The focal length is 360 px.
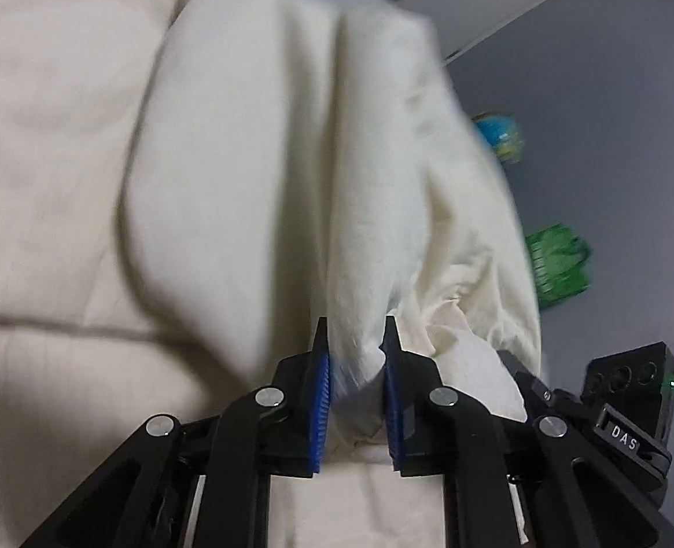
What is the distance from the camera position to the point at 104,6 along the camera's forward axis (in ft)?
0.486

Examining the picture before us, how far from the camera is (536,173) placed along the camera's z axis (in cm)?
151.1

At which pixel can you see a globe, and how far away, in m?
[500,140], 1.317 m

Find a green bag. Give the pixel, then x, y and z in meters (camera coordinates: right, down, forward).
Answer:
[555,263], at (0.885, -0.027, 1.260)

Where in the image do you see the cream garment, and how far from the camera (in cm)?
(242, 165), 14.4 cm

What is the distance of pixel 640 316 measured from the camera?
1061 mm

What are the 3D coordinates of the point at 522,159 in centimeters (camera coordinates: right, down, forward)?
(94.2, -57.2, 157.6)

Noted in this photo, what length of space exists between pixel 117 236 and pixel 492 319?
0.599 feet

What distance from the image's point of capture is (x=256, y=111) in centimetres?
14.7

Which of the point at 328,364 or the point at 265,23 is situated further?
the point at 265,23

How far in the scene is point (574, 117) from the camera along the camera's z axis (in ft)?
4.448

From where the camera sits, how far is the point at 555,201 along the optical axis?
1423 millimetres

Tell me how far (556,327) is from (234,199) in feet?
5.258

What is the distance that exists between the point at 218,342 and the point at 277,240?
49mm

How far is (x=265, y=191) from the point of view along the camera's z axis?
14.8cm

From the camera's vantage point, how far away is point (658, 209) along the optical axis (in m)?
1.033

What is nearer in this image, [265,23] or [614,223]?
[265,23]

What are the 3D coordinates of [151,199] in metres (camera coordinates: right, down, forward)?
(-0.073, -0.028, 0.124)

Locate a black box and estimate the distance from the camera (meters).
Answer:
(641,385), 0.135 meters

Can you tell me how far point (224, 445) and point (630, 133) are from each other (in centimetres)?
185.0

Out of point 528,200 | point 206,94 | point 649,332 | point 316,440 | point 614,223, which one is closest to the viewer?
point 316,440
